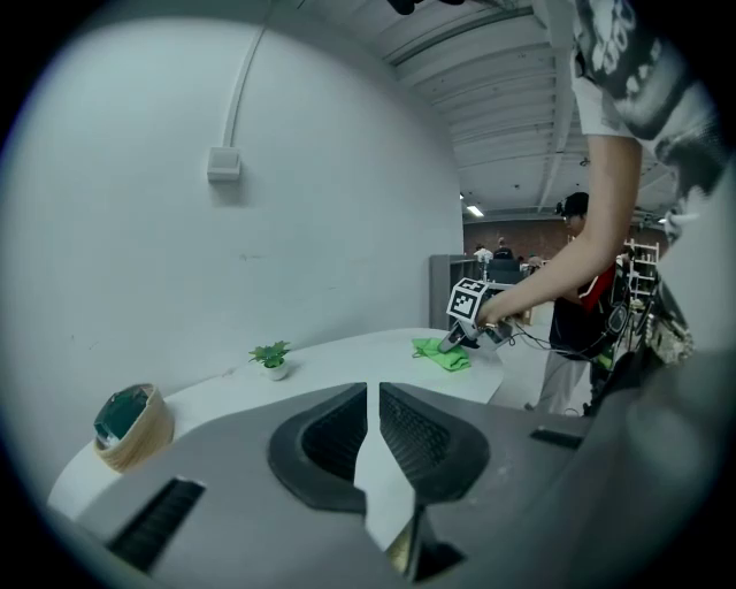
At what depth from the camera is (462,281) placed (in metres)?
0.371

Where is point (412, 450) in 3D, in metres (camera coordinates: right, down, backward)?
(0.023, 0.081, -0.070)

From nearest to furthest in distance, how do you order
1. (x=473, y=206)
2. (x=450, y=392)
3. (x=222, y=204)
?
(x=450, y=392)
(x=222, y=204)
(x=473, y=206)

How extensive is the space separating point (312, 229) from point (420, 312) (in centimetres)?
85.5

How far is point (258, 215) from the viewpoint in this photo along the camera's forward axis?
436 millimetres

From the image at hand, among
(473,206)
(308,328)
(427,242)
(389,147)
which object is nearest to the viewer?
(308,328)

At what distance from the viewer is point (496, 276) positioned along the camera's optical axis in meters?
2.846

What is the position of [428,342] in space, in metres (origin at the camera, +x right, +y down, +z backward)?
(0.171, 0.137, -0.472)

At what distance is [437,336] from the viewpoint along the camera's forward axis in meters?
0.580

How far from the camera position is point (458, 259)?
3.975 ft

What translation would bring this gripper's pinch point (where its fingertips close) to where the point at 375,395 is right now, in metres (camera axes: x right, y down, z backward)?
(0.007, 0.163, -0.231)

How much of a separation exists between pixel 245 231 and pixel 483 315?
2.135 feet

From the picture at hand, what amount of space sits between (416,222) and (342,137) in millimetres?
630

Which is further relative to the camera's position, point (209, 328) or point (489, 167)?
point (489, 167)

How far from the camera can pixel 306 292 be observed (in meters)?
0.574

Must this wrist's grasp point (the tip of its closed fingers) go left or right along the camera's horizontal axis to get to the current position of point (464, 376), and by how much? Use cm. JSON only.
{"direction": "right", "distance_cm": 22.0}

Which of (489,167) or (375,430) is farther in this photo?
(489,167)

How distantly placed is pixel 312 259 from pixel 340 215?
21.4cm

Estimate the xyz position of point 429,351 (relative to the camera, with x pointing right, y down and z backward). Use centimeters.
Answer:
(17.1, 16.0, -45.9)

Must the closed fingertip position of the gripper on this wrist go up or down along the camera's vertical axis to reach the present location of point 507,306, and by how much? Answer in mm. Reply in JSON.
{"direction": "up", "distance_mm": 28}

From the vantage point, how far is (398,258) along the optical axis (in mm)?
906

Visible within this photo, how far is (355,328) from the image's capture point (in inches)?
29.21

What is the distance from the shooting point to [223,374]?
0.393 metres

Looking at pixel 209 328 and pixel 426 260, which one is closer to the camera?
pixel 209 328

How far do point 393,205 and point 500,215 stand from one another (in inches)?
196.38

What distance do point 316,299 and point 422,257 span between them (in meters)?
0.768

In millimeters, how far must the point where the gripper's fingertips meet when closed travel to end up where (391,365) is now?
368
